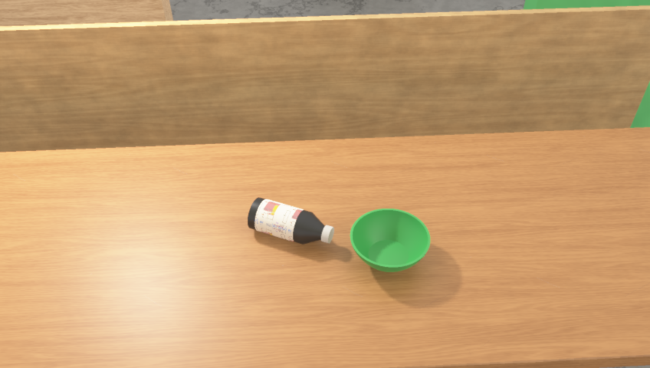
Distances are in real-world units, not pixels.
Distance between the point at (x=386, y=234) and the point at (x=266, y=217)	219 mm
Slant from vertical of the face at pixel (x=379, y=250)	90 deg
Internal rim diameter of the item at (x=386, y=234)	129 mm
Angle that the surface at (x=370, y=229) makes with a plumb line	35 deg
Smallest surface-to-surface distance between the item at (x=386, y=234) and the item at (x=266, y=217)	36 mm
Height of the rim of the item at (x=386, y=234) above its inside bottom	47 mm
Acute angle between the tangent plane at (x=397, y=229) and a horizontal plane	53 deg
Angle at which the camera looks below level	42 deg
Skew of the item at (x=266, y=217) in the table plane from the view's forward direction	67 deg
